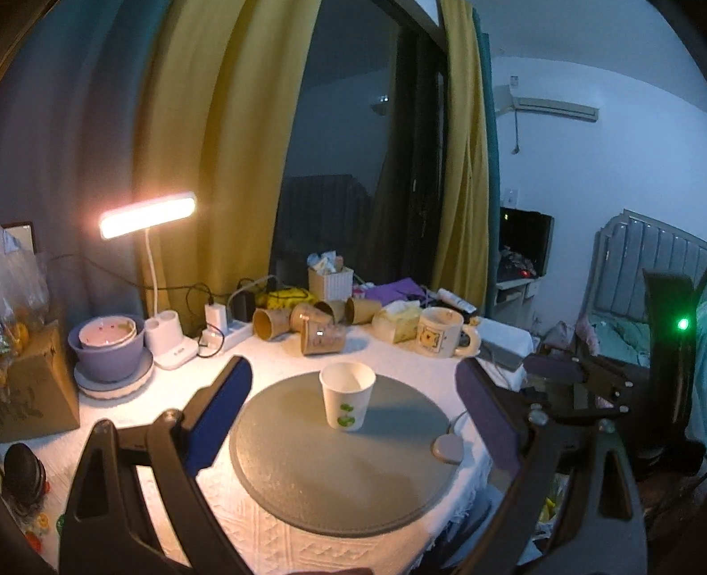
Query: Which one is closer to the lens, the spot at x=394, y=83 or the spot at x=245, y=224, in this image? Tell me briefly.
Result: The nearer one is the spot at x=245, y=224.
Query: Let me know the depth of the spot at x=339, y=515. Tell me briefly.
Result: About 21.2 cm from the camera.
Query: For the log: distance between the spot at x=394, y=83 and the spot at x=184, y=111? Tell me briefly.
Result: Roughly 124.1 cm.
